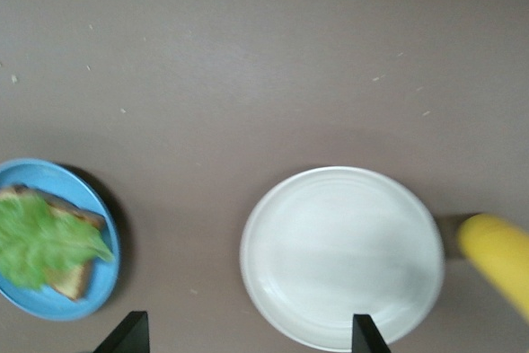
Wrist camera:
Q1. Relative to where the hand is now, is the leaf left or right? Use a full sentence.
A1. In the photo, the leaf is found to the left of the gripper.

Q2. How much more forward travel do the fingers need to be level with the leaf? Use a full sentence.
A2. The axial distance from the jaws to the leaf is 230 millimeters.

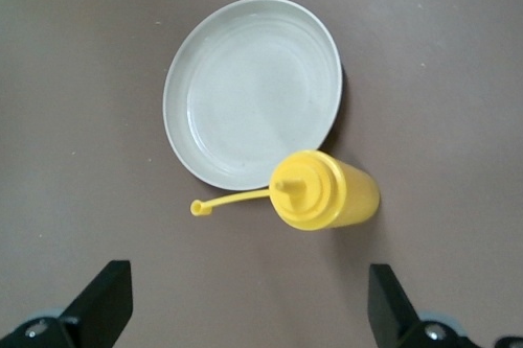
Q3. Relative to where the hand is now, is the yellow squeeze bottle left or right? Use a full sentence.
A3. In the photo, the yellow squeeze bottle is found to the right of the gripper.

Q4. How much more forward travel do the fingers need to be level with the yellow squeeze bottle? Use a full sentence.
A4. The axial distance from the jaws to the yellow squeeze bottle is 65 millimeters.

